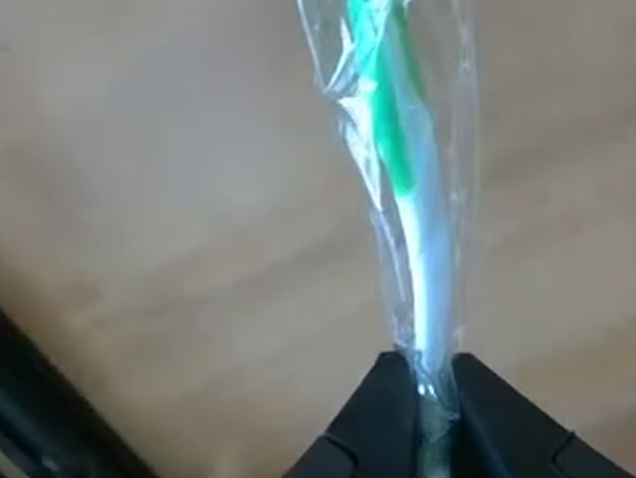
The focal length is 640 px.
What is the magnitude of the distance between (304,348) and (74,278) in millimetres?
67

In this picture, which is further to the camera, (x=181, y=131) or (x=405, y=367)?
(x=181, y=131)

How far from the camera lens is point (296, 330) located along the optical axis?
179 millimetres

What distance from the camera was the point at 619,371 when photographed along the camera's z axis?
166mm

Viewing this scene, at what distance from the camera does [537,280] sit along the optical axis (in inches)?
6.21

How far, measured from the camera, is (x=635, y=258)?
150 mm

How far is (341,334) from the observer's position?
176mm

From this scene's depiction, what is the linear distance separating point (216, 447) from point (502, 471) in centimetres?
15.7

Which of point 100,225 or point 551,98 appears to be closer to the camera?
point 551,98

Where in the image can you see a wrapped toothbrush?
(399, 139)

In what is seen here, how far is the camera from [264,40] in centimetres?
14.4

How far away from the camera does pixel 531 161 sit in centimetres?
14.5

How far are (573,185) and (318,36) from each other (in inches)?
2.61

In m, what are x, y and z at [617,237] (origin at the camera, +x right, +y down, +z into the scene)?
(0.071, -0.001, 0.149)

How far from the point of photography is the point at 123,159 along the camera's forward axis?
164mm

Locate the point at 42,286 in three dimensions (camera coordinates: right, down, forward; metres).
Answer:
(-0.078, 0.014, 0.188)

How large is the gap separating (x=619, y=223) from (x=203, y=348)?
4.62 inches

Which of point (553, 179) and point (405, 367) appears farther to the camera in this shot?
point (553, 179)
